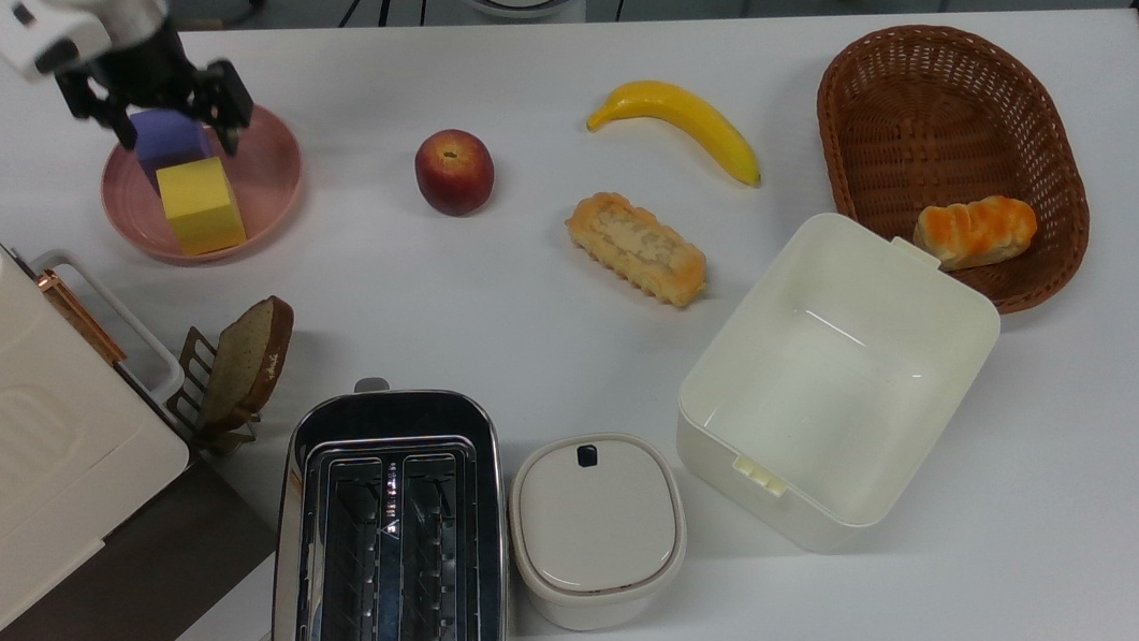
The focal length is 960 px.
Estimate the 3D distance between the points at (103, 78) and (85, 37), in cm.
6.9
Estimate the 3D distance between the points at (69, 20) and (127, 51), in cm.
5.5
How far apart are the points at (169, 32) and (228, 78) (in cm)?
6.1
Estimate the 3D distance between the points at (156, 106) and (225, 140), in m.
0.06
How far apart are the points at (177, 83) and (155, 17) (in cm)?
8.3
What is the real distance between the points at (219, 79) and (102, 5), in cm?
12.1
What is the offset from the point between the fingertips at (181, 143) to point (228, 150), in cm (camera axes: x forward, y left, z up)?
-0.8, -4.6, -0.9
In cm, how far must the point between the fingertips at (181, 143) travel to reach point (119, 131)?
5.2
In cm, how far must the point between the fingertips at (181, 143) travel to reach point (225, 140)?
5.5
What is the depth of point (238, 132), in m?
0.87
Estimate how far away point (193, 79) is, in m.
0.80
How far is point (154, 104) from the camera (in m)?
0.82
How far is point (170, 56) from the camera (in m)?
0.76
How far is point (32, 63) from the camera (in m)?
0.68
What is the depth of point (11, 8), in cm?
68.5
